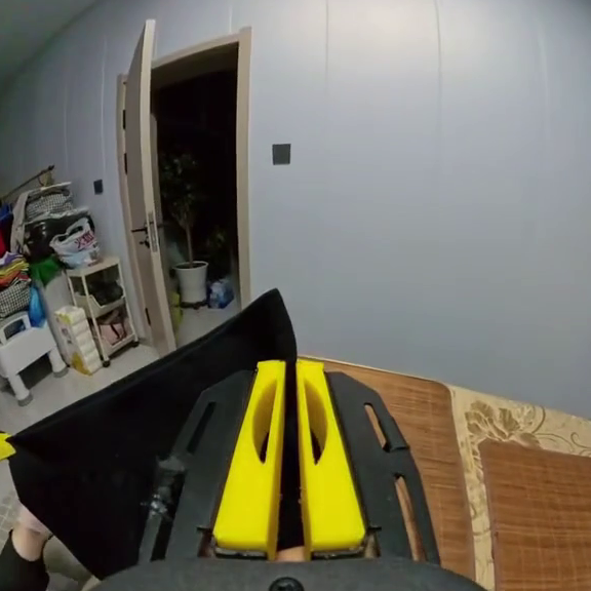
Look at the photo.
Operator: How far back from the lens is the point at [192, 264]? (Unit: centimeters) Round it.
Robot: 357
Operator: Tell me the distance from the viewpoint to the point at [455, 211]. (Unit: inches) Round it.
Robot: 56
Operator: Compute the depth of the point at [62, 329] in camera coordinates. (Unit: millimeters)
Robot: 2187
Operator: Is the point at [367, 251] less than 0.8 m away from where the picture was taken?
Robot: nope
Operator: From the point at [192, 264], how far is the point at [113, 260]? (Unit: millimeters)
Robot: 1170
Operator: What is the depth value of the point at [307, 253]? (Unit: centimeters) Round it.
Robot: 190
